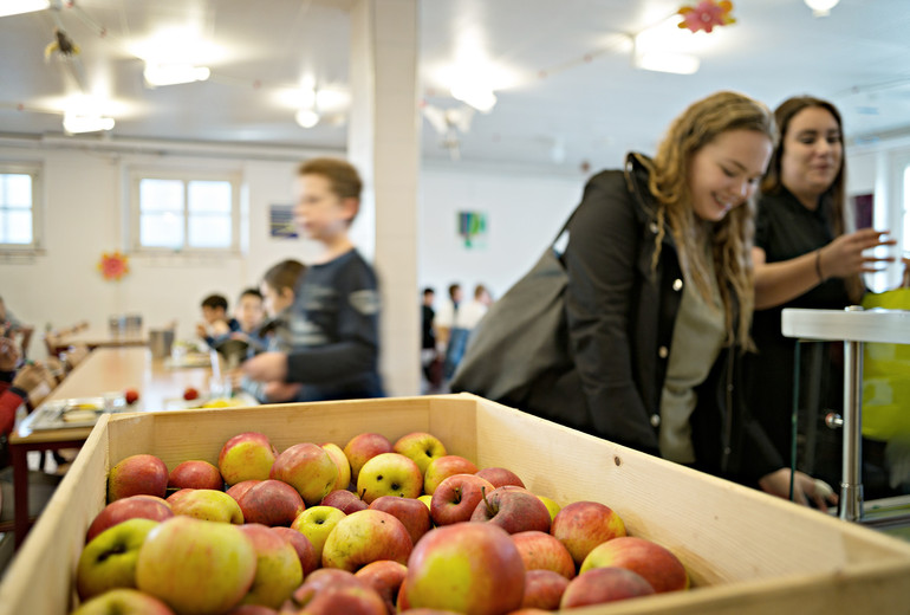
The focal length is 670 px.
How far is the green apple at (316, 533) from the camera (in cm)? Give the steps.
Endpoints: (343, 512), (316, 556)
Actual size: about 5.9 cm
Size in pixels = sqrt((343 - 316)^2 + (556 - 512)^2) = 52 px
Distance from the camera = focal length * actual size / size in pixels = 670 * 5.9 / 52 = 76.0 cm
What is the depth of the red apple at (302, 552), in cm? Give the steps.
Endpoints: (274, 527), (307, 575)
Actual size: about 6.1 cm
Size in pixels = sqrt((307 - 274)^2 + (575 - 527)^2) = 58 px
Distance from the camera = focal length * actual size / size in pixels = 670 * 6.1 / 58 = 70.5 cm
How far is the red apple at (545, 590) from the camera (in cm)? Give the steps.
Endpoints: (526, 582), (568, 582)
Actual size: about 3.8 cm
Size in pixels = 568 - 526 = 42 px
Distance from the camera = focal length * actual size / size in pixels = 670 * 3.8 / 42 = 60.6 cm
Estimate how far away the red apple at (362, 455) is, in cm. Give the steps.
Endpoints: (351, 476), (392, 444)
Actual size: about 7.5 cm
Size in pixels = sqrt((392 - 351)^2 + (476 - 444)^2) = 52 px
Distance from the camera = focal length * actual size / size in pixels = 670 * 7.5 / 52 = 96.6 cm
